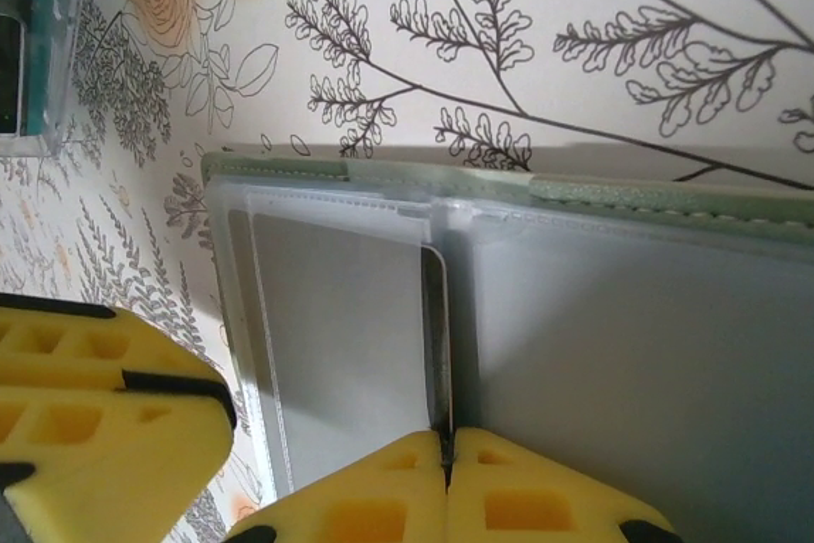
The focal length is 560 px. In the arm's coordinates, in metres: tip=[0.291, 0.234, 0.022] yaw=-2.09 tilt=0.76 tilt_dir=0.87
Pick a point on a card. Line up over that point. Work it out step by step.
Card: at (436, 333)
Where the gripper would land: (479, 434)
Gap right in the picture ≈ -0.010 m
Gap up in the picture ≈ 0.017 m
Picture right, in the arm's axes = (cos(yaw), sin(yaw)) = (cos(-2.09), sin(-2.09)) = (-0.496, -0.868)
Picture up, in the arm's axes = (-sin(yaw), cos(yaw)) = (0.868, -0.496)
Move = gap right × picture right + gap up × picture up = -0.010 × (-0.496, -0.868) + 0.017 × (0.868, -0.496) = (0.020, 0.000) m
Target = tip + move = (0.291, 0.234) + (0.020, 0.000) = (0.311, 0.234) m
Distance to move = √(0.020² + 0.000²) = 0.02000 m
Lined up before moving (within 0.02 m)? 0.02000 ≥ 0.02, so no
